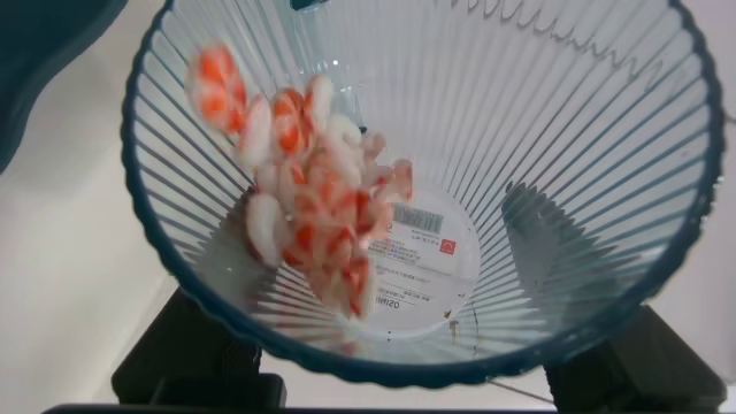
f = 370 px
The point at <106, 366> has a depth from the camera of 42 cm.
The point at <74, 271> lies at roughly 29 cm from the camera.
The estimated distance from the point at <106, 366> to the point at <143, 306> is 7 cm.
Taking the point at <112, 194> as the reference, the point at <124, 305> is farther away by 11 cm.
